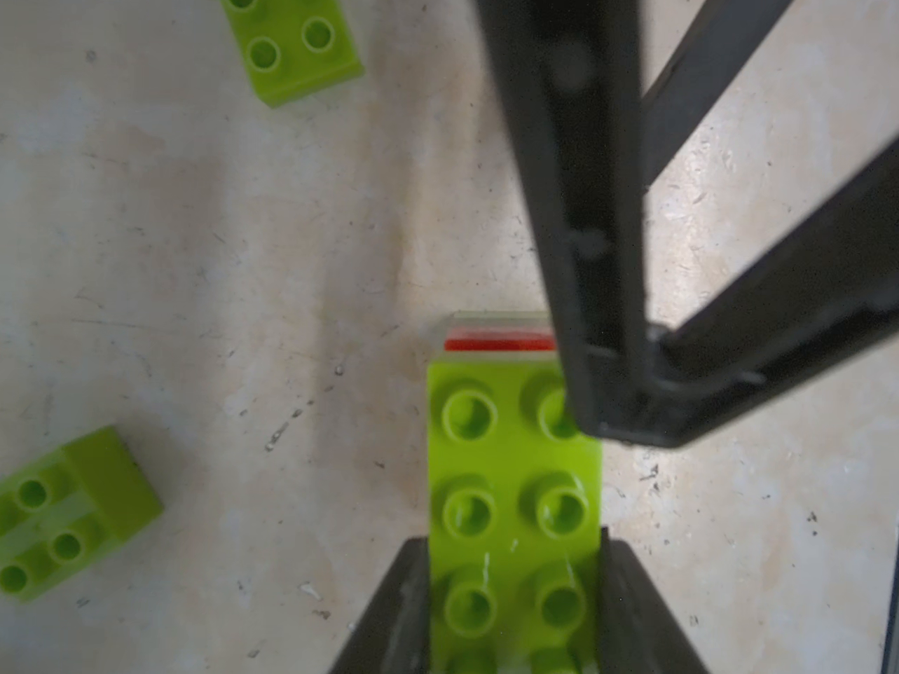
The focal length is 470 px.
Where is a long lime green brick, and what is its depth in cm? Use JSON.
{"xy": [76, 501], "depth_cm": 12.6}
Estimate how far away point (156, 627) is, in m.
0.146
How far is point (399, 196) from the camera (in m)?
0.146
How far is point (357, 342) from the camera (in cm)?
14.7
